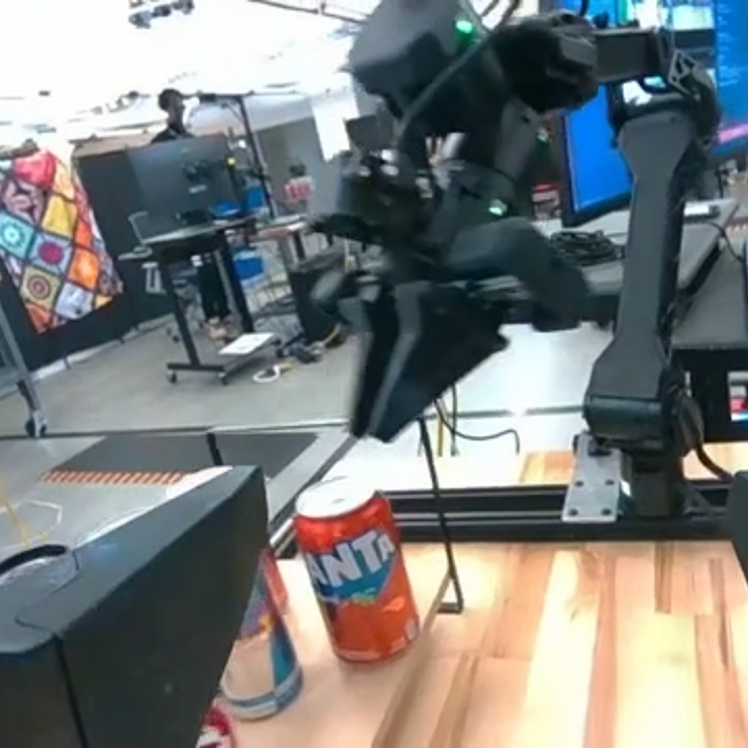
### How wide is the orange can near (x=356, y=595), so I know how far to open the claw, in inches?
About 2.4 in across.

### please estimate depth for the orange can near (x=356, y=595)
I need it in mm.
445 mm.

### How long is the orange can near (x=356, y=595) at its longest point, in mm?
Best guess, 129 mm.

